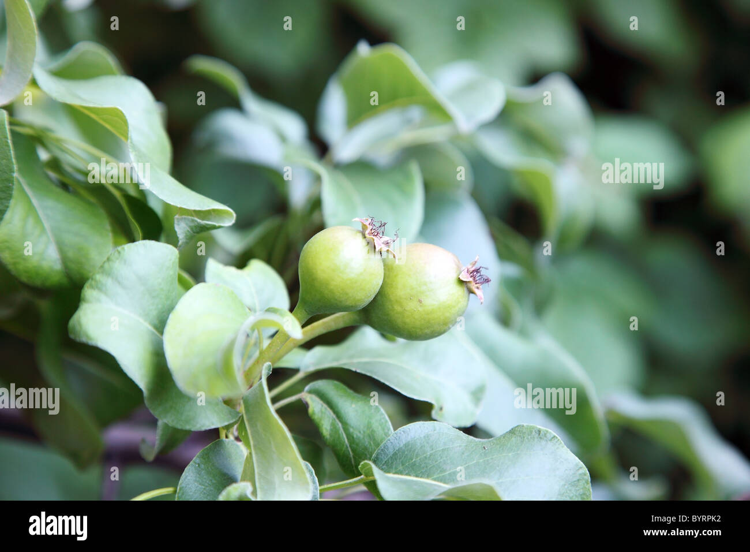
Operator: Tell me how long the green leaf at column 479, row 465 is, end to end. Answer in metres.
Robot: 0.066 meters.
Operator: What is the length of the pair of green pears at its widest or tallest, whichever is longer (metres)?
Robot: 0.052 meters.
Operator: Calculate the distance from the pair of green pears at column 385, row 281 to the green leaf at column 479, row 465. Answer in metres.
Robot: 0.063 meters.
